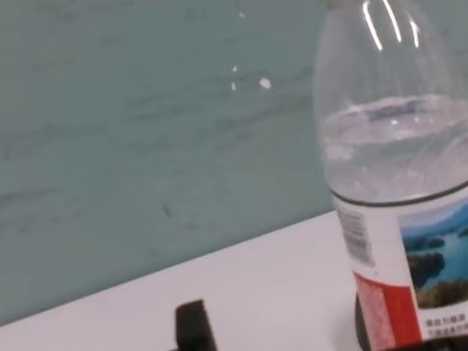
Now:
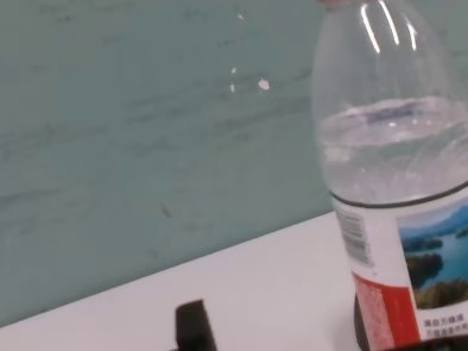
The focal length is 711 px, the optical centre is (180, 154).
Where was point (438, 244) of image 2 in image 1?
[440, 243]
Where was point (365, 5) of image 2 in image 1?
[367, 1]
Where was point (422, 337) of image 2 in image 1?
[423, 337]
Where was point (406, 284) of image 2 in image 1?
[408, 284]
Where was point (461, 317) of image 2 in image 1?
[463, 316]
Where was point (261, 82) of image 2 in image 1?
[263, 81]
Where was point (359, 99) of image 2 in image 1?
[361, 97]
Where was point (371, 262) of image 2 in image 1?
[372, 261]
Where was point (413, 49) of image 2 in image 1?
[416, 46]
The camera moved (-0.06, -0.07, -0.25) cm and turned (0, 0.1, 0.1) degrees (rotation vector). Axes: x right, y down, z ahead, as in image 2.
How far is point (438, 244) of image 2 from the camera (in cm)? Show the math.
Match in image 1: (440, 243)
Lens distortion: small
With the camera's turn undone = (440, 243) rotated by (0, -0.1, -0.1) degrees = (439, 242)
Shift in y = 242 - 244 = -2 px, too small to triangulate
Estimated depth ~ 28.0 cm
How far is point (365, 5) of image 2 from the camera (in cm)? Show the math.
Match in image 1: (367, 1)
Lens distortion: small
With the camera's turn undone = (367, 1) rotated by (0, -0.1, -0.1) degrees = (365, 1)
Shift in y = 1 - 5 = -4 px, too small to triangulate
Estimated depth ~ 28.2 cm
